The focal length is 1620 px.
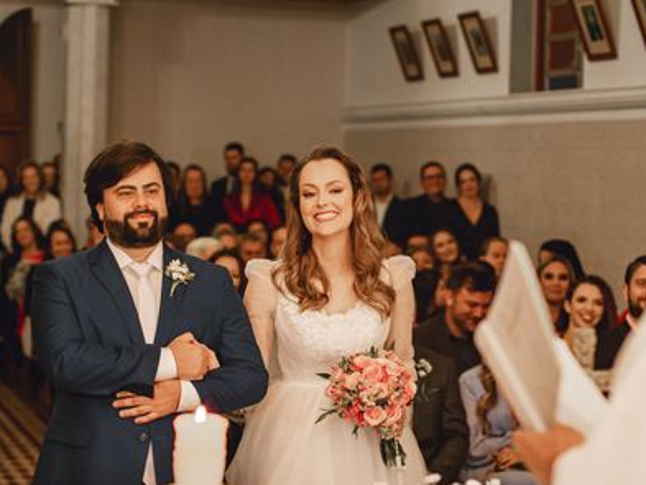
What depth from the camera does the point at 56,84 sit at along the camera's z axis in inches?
682

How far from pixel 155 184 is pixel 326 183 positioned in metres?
0.86

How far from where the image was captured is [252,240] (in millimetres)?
11249

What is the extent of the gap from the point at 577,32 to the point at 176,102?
19.3 feet

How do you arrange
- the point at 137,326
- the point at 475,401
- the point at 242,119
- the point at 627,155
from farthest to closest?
the point at 242,119 → the point at 627,155 → the point at 475,401 → the point at 137,326

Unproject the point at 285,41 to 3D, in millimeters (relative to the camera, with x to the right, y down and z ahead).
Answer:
(-418, -2217, 17963)

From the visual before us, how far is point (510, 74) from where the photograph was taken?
1417 centimetres

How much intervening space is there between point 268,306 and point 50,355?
1140mm

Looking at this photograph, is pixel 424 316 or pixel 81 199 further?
pixel 81 199

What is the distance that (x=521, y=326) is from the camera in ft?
7.51

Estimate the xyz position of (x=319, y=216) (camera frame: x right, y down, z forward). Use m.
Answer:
(-0.01, -0.08, 5.10)

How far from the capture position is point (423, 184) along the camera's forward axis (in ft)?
47.7

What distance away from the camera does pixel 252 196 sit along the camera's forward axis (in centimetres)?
1559

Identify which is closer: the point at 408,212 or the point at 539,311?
the point at 539,311

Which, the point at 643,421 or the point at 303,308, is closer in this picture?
the point at 643,421

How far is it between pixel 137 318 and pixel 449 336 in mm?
3302

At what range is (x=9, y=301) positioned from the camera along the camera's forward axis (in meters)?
14.0

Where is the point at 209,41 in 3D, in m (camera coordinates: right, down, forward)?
(-1.24, -2.19, 17.72)

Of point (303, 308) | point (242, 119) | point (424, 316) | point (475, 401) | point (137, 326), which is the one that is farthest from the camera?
point (242, 119)

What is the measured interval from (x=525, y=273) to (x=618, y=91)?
10.3 metres

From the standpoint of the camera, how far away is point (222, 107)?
58.4ft

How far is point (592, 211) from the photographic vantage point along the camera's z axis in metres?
12.8

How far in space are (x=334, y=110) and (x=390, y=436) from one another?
13258 mm
